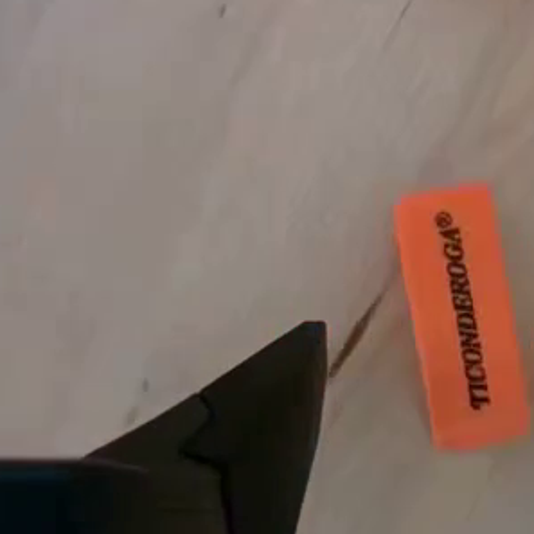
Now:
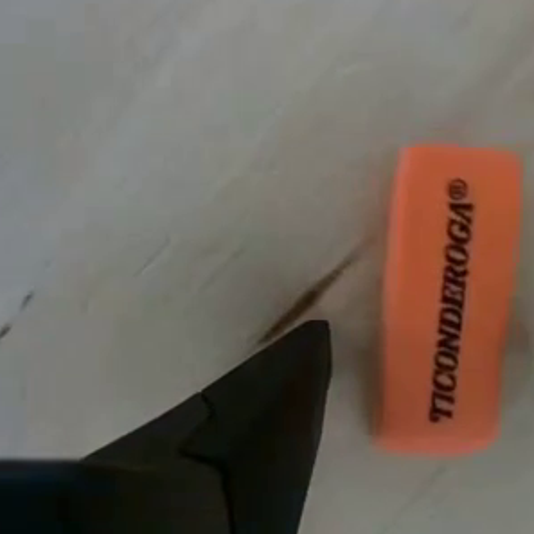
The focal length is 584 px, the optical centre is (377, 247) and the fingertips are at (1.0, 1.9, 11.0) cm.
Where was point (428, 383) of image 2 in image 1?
[463, 377]
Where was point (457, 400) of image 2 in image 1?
[490, 388]
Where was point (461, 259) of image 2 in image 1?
[461, 273]
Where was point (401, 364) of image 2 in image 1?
[435, 364]
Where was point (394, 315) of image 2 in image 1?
[419, 326]
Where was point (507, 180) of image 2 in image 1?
[482, 204]
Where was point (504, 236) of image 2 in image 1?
[491, 248]
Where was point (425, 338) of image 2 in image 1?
[450, 341]
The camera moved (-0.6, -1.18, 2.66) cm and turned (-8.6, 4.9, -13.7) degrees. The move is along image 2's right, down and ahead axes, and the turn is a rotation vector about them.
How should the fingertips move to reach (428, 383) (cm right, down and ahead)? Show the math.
Same point in image 1: (463, 377)
Lens distortion: small
With the camera's turn undone = (463, 377) rotated by (8.6, -4.9, 13.7) degrees = (390, 298)
Parallax in y = 298 - 383 = -85 px
Pixels from centre = 298 - 247 = 51 px
Depth = (focal length * move down - pixels from centre * move ahead) / parallax = (584 * (-1.18) - 51 * 2.66) / (-85) = (-689.12 - 135.66) / (-85) = -824.78 / (-85) = 9.7 cm
Right of the camera = (x - centre x) * depth / focal length = (428 - 377) * 9.7 / 584 = 0.8 cm
Down from the camera = (y - centre y) * depth / focal length = (383 - 247) * 9.7 / 584 = 2.3 cm
From the fingertips = (right, down, depth) - fingertips = (0.8, 2.3, 9.7) - (1.0, 1.9, 11.0) = (-0.2, 0.4, -1.3) cm
Is that point where the fingertips would close? yes
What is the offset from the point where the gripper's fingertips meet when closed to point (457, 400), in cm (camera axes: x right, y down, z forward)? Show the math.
Same point in image 1: (490, 388)
Lens distortion: small
With the camera's turn undone = (490, 388) rotated by (8.6, -4.9, 13.7) degrees = (412, 313)
Parallax in y = 313 - 400 = -87 px
Pixels from centre = 313 - 247 = 66 px
Depth = (focal length * move down - pixels from centre * move ahead) / parallax = (584 * (-1.18) - 66 * 2.66) / (-87) = (-689.12 - 175.56) / (-87) = -864.68 / (-87) = 9.9 cm
Right of the camera = (x - centre x) * depth / focal length = (457 - 377) * 9.9 / 584 = 1.4 cm
Down from the camera = (y - centre y) * depth / focal length = (400 - 247) * 9.9 / 584 = 2.6 cm
From the fingertips = (right, down, depth) - fingertips = (1.4, 2.6, 9.9) - (1.0, 1.9, 11.0) = (0.4, 0.7, -1.1) cm
Is that point where the fingertips would close? yes
